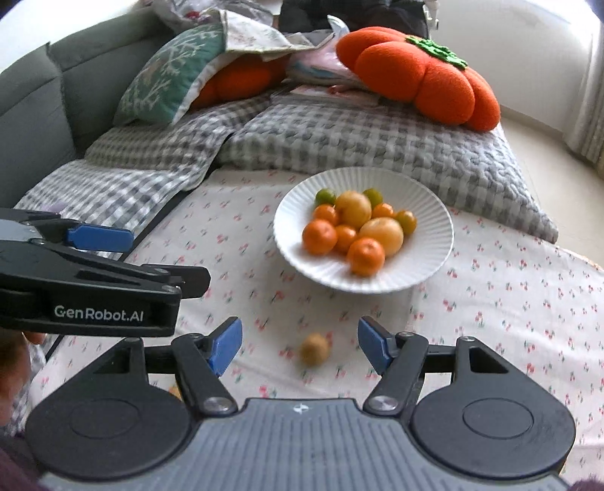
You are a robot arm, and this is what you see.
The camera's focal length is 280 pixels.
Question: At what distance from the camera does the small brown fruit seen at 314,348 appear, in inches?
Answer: 9.6 inches

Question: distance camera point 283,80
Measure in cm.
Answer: 66.1 centimeters

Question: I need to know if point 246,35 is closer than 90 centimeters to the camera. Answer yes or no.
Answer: yes

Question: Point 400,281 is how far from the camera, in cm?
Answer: 26.0 centimeters

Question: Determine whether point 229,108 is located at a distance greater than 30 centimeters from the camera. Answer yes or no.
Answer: yes

